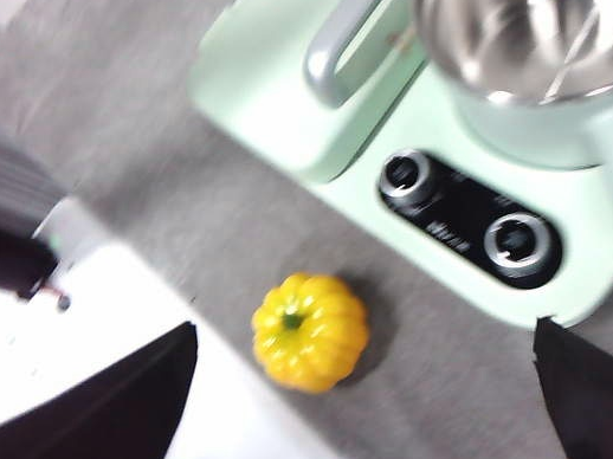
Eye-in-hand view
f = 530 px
How far to the left or right of where the gripper is pointing is the yellow-orange pumpkin near x=310, y=330 (millimeters)? Answer: 37 millimetres to the left
Forward gap along the gripper's axis between gripper tips and the yellow-orange pumpkin near x=310, y=330 (millimeters)? Answer: ~199 millimetres
